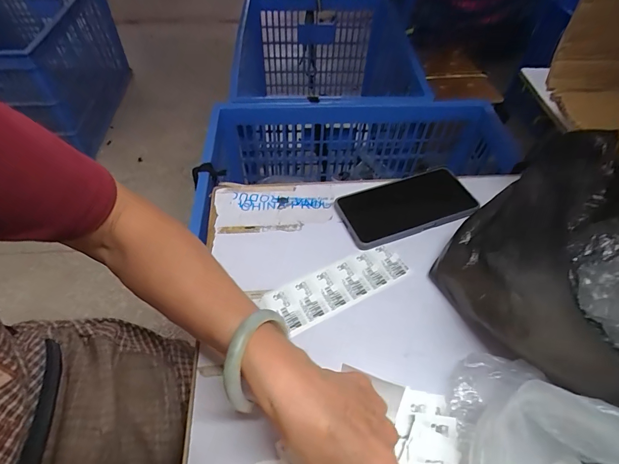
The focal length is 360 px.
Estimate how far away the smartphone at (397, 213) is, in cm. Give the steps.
Opposite edges: (345, 225), (465, 188)
Physical size across the line of sight ≈ 15.7 cm
Apparent size = √((465 - 345)² + (225 - 188)²) = 126 px
Depth = focal length · physical size / apparent size = 360 · 15.7 / 126 = 44.9 cm
